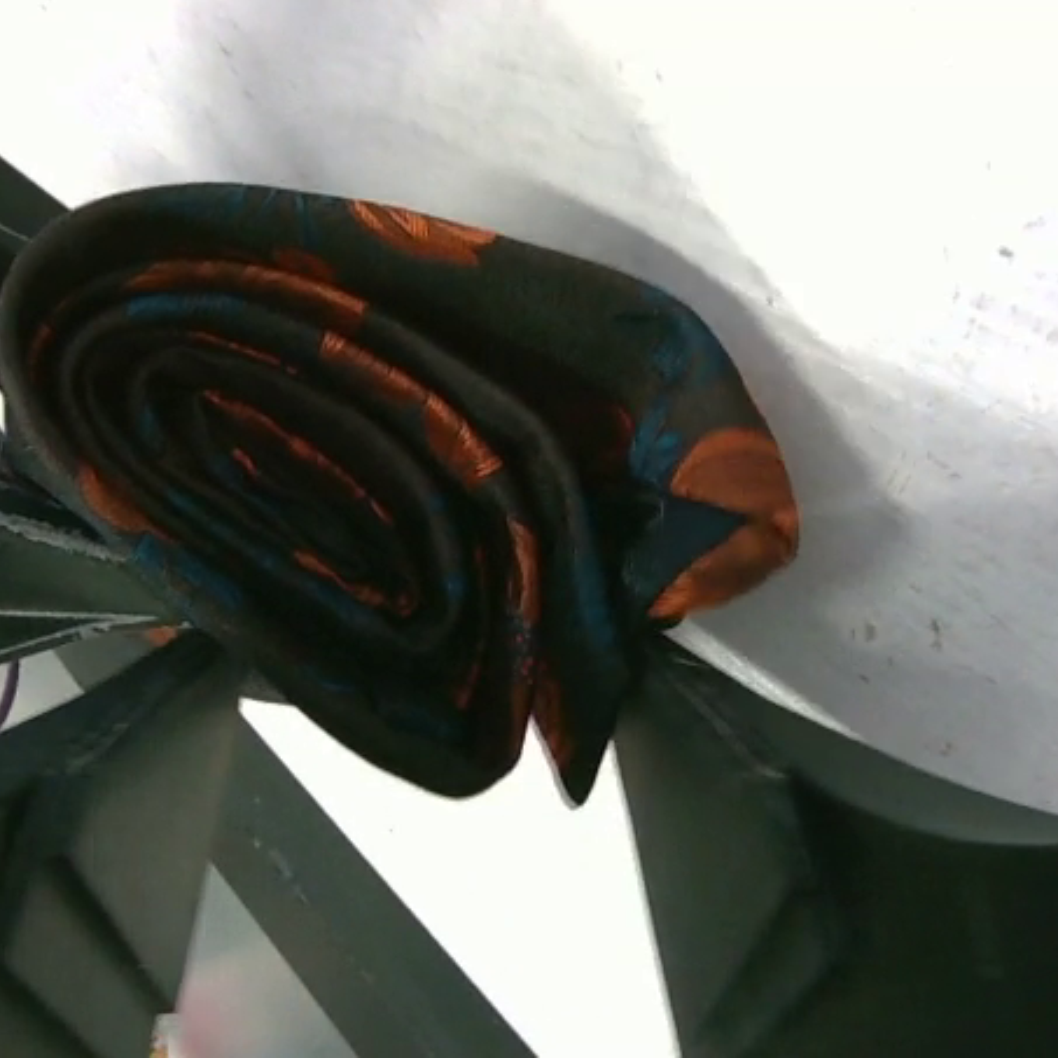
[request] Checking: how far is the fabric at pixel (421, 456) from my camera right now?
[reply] About 5.0 inches.
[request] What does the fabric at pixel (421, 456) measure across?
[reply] About 3.6 inches across.
